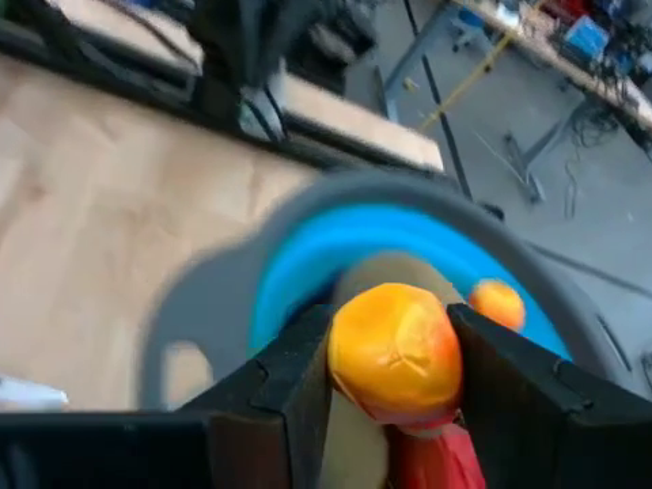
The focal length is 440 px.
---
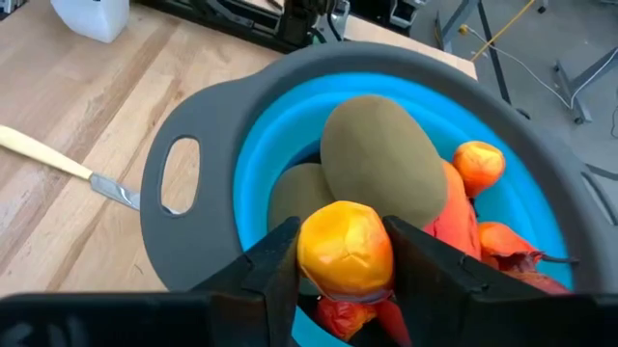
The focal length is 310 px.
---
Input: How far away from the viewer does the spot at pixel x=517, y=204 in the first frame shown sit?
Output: Approximately 2588 mm
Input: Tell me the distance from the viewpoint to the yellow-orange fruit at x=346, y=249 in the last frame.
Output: Approximately 86 mm
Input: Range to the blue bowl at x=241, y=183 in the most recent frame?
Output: Approximately 143 mm
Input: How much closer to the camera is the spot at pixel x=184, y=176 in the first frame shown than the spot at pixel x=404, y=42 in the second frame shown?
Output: 171 mm
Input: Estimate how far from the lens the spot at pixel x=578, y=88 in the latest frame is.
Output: Approximately 2318 mm
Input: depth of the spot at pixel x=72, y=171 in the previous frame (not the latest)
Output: Approximately 405 mm
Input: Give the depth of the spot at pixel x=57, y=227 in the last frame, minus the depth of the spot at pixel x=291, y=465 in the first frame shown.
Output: 237 mm
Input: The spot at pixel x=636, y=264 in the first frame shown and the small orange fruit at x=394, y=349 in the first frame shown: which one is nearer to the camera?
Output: The small orange fruit at x=394, y=349 in the first frame shown
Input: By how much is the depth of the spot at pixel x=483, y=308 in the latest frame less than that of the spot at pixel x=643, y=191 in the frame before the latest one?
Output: 3759 mm
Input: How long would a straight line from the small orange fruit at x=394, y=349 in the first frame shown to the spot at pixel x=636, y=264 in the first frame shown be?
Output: Approximately 3508 mm
